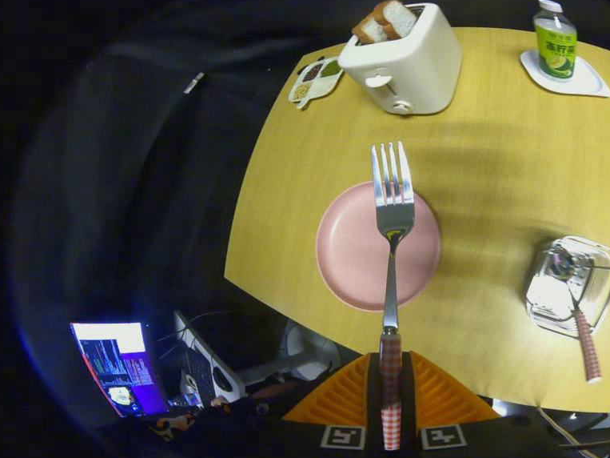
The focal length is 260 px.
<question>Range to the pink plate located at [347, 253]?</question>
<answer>That's 40.5 cm.</answer>
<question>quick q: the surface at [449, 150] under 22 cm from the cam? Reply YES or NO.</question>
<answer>NO</answer>
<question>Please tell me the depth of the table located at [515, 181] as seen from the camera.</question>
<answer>The table located at [515, 181] sits about 24.9 cm away.</answer>
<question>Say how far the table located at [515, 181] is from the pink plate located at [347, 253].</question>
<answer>The distance is about 27.6 cm.</answer>
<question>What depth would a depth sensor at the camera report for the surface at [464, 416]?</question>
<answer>It's about 5.6 cm away.</answer>
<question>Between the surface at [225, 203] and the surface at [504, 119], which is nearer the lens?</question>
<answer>The nearer one is the surface at [504, 119].</answer>
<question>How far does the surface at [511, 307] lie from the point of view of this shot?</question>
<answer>Its depth is about 22.8 cm.</answer>
